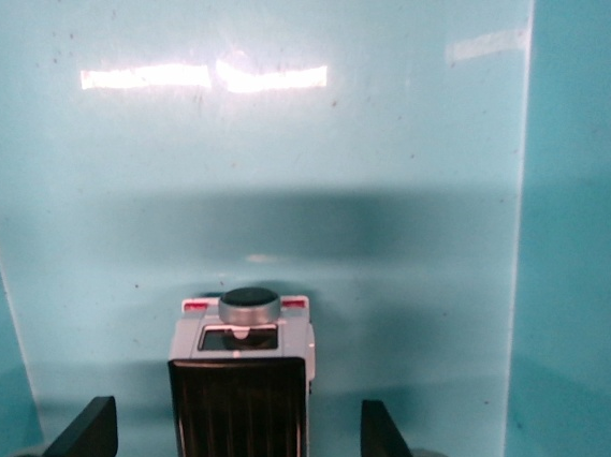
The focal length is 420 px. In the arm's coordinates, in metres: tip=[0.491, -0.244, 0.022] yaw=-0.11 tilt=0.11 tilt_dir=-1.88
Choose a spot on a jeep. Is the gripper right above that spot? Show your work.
Jeep: at (238, 451)
Spot straight below the gripper: (242, 410)
Error right in the picture: about 0.001 m
Error up in the picture: about 0.002 m
Picture right, in the arm's axes = (cos(yaw), sin(yaw)) = (cos(-0.11), sin(-0.11)) = (0.994, -0.110)
Picture up, in the arm's axes = (-sin(yaw), cos(yaw)) = (0.110, 0.994)
Move = error right * picture right + error up * picture up = 0.001 * (0.994, -0.110) + 0.002 * (0.110, 0.994) = (0.001, 0.002) m
Target = tip + move = (0.491, -0.244) + (0.001, 0.002) = (0.492, -0.242) m
Distance to move = sqrt(0.001^2 + 0.002^2) = 0.002 m
Lined up (within 0.02 m)? 0.002 < 0.02, so yes
